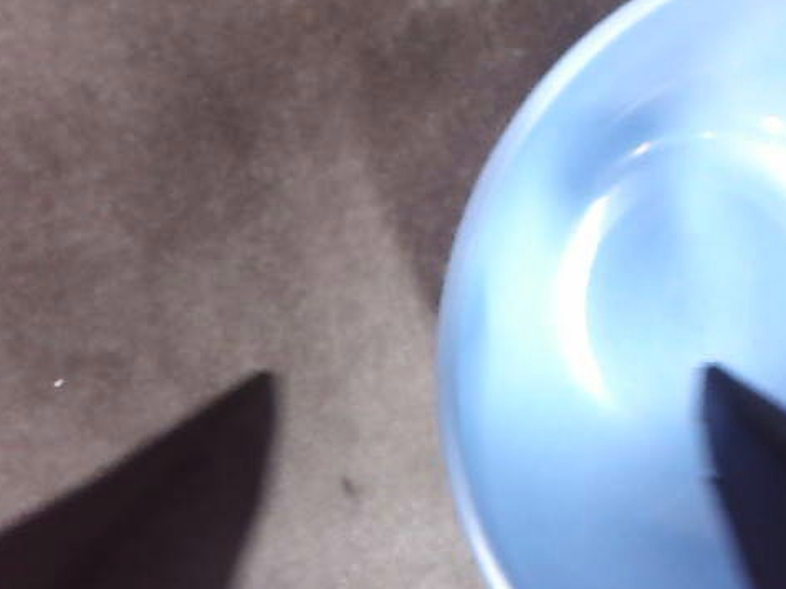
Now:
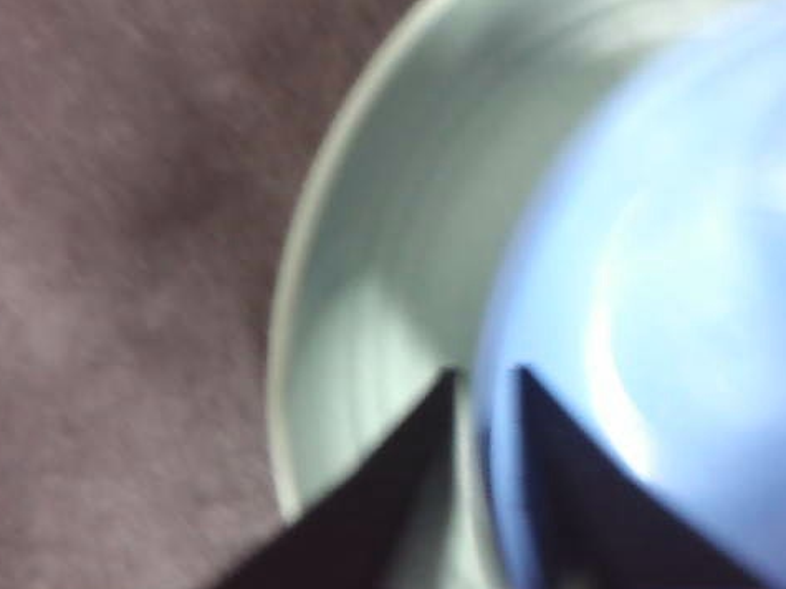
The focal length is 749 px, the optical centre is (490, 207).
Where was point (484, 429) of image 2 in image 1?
moved
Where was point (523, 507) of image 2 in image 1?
on the gripper
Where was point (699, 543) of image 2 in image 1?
on the gripper
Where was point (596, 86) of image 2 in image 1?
out of view
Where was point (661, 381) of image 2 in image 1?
out of view
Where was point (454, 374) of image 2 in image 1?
on the gripper
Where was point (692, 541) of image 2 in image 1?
on the gripper
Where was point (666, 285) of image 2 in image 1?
out of view
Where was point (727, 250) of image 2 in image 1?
out of view
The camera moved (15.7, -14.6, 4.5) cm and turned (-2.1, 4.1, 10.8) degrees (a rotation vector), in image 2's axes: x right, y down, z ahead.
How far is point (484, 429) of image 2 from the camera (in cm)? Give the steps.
Same point in image 1: it moved, so can't triangulate
Depth ≈ 11.4 cm
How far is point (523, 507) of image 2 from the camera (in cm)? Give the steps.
Same point in image 1: it moves with the camera, so can't triangulate
Depth ≈ 10.5 cm
